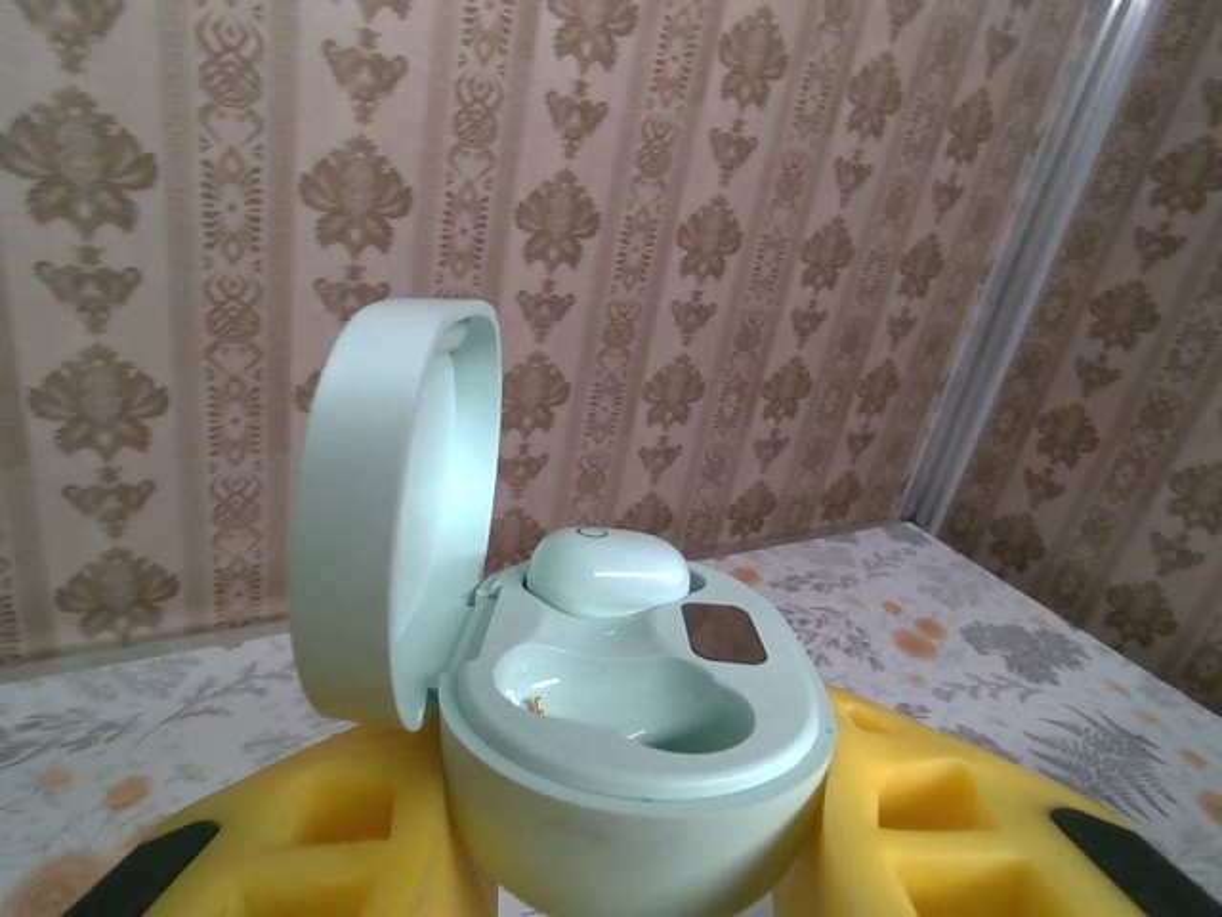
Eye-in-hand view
Determine the vector, in mm, from the camera's origin to the pale earbud, with components along x right, y down, z forward.

(-3, 14, 90)

